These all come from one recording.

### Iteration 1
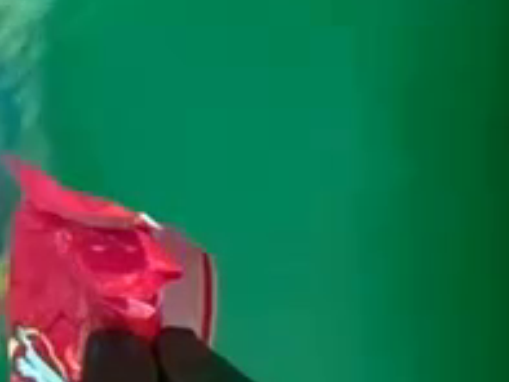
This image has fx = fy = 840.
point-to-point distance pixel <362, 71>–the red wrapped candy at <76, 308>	9.6 cm

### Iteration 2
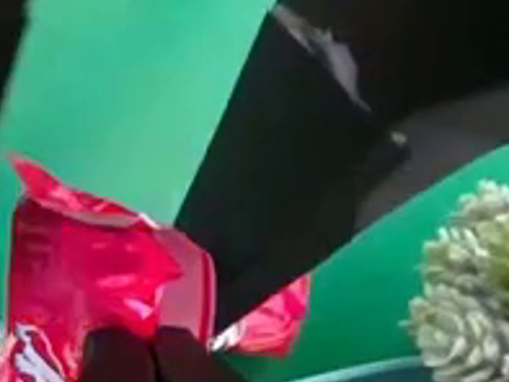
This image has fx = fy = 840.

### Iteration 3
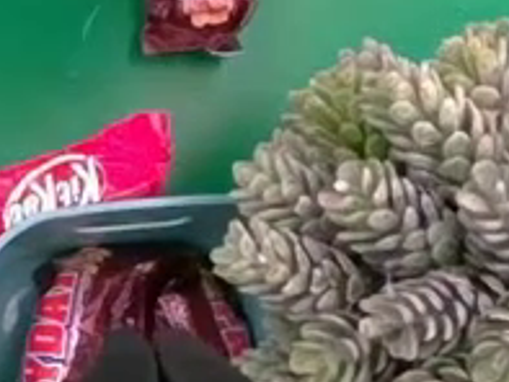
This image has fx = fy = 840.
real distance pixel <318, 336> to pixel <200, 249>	8.1 cm

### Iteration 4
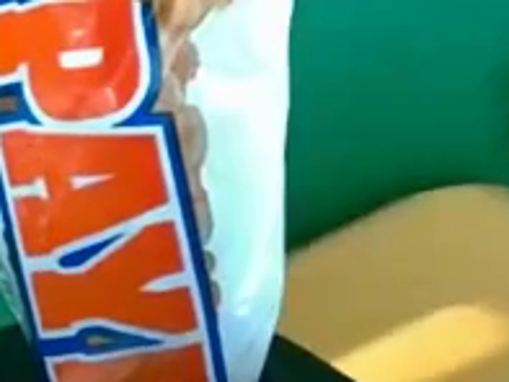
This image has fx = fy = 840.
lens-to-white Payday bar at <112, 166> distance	7.6 cm
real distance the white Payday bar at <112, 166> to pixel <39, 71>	1.1 cm
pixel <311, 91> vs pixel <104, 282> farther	Pixel <311, 91>
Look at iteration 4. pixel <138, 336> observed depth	8.1 cm
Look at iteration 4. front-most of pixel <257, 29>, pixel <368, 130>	Pixel <257, 29>
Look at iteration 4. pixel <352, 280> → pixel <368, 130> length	2.7 cm
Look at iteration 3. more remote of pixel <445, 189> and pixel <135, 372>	Pixel <445, 189>
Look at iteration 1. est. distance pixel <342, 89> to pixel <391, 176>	2.1 cm
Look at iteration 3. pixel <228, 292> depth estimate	27.1 cm
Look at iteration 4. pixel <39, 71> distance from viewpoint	7.4 cm
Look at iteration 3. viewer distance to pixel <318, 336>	19.5 cm
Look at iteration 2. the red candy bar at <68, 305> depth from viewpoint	10.8 cm
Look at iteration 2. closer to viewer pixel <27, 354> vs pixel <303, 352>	Pixel <27, 354>
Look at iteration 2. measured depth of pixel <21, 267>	11.4 cm
